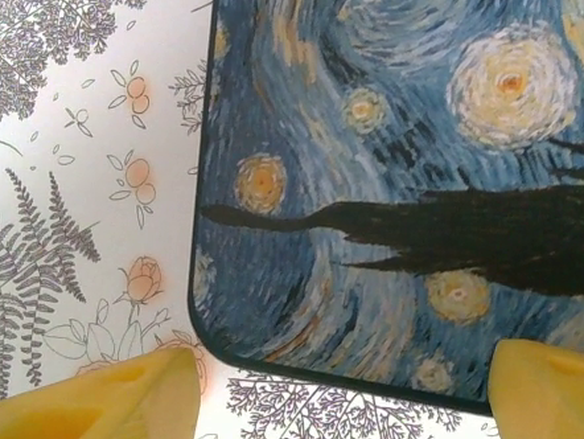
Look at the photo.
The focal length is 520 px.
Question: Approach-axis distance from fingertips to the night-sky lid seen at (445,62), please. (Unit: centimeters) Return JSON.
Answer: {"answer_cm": 3.1}

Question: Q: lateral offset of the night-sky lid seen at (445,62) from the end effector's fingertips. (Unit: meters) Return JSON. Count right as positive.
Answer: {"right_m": 0.018}

